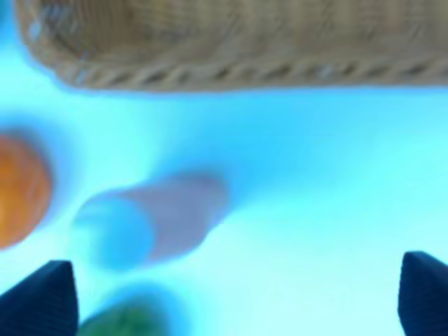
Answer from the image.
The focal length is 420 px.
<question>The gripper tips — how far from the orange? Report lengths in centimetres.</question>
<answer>around 16.8 cm</answer>
